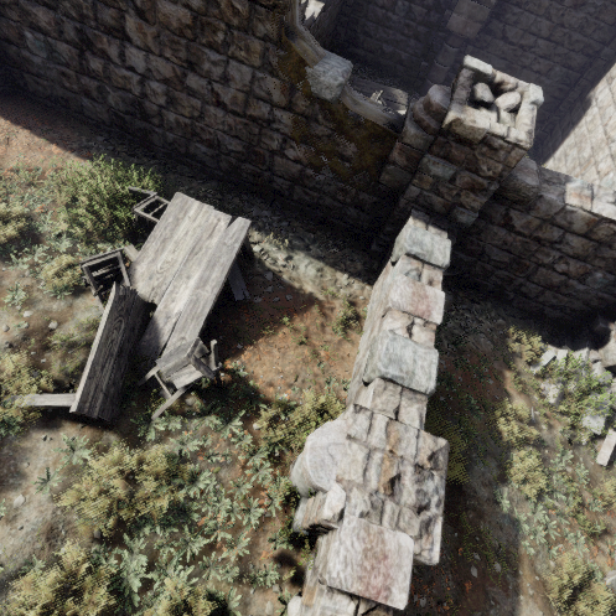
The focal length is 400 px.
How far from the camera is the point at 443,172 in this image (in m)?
6.34

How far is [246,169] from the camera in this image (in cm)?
806

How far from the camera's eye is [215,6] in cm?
581

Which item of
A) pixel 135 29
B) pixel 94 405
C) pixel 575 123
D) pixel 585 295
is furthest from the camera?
pixel 575 123

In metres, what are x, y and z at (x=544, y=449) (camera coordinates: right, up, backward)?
(4.18, -2.47, -6.87)

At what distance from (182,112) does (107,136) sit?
6.62 ft

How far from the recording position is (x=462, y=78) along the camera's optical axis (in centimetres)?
592

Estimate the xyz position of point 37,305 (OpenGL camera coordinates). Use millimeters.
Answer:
(-3881, 55, -5967)

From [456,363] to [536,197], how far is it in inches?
128

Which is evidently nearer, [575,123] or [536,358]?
[536,358]

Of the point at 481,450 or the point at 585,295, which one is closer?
the point at 481,450

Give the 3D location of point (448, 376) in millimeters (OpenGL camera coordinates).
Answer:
(2566, -1224, -7146)

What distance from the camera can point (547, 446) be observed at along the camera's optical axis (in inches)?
272

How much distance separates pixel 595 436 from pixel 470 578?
387 cm

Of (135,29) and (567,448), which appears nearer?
(135,29)

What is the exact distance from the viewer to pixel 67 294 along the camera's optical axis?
6.12 metres

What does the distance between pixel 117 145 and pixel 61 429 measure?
19.1 ft

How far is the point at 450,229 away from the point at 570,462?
4631 millimetres

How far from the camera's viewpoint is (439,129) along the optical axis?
19.6ft

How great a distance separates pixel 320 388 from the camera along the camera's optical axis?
6386 millimetres

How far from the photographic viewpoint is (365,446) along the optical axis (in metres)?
4.55

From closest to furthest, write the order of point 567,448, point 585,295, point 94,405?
point 94,405 → point 567,448 → point 585,295

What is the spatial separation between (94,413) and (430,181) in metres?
6.01
